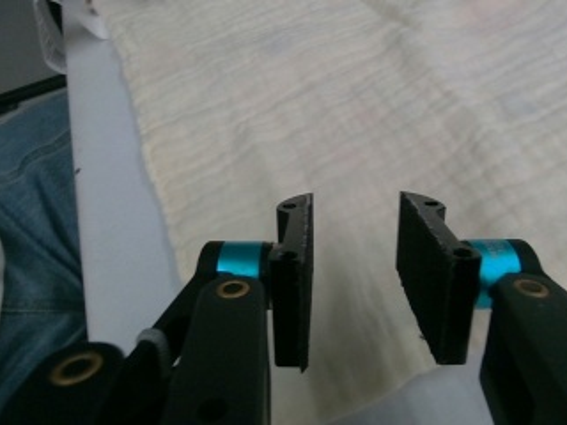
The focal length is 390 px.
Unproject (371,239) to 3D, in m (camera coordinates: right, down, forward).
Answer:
(0.032, 0.010, 0.137)

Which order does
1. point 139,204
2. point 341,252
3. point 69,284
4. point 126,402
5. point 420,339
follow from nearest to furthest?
point 126,402
point 420,339
point 341,252
point 139,204
point 69,284

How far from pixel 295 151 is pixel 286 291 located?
0.333ft

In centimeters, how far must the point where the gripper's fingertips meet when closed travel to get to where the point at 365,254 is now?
2.7

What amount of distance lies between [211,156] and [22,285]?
0.619ft

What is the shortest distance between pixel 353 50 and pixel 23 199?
0.27 metres

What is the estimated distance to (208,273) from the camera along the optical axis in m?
0.08

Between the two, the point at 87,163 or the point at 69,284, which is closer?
the point at 87,163

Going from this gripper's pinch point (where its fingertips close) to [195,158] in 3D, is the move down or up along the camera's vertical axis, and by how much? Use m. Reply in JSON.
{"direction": "up", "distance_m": 0.031}

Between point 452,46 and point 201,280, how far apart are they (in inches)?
6.67

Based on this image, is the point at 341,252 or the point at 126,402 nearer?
the point at 126,402

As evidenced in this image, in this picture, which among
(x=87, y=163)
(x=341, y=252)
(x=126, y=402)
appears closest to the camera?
(x=126, y=402)

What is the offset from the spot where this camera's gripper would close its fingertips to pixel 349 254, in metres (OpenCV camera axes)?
(0.005, 0.008, 0.024)

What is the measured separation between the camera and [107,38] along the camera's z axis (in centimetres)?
25.2

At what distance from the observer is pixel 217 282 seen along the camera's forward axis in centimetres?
7.2

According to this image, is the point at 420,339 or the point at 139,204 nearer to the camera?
the point at 420,339

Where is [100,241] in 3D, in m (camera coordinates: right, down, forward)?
(-0.075, 0.012, 0.165)

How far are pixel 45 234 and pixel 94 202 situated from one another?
0.15m

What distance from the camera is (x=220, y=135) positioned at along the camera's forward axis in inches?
7.16

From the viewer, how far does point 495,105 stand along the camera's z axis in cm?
15.6

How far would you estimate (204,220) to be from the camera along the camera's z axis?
0.16 metres

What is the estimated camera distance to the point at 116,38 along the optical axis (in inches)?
9.81

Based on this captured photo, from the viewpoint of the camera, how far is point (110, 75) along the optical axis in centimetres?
22.9

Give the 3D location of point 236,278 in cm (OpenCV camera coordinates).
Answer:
(-0.9, 1.2, 7.3)

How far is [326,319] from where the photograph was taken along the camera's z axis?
0.13 m

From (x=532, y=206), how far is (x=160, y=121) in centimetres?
16.9

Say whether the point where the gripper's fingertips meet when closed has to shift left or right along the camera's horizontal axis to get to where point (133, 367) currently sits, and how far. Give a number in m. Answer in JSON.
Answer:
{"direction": "left", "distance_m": 0.040}
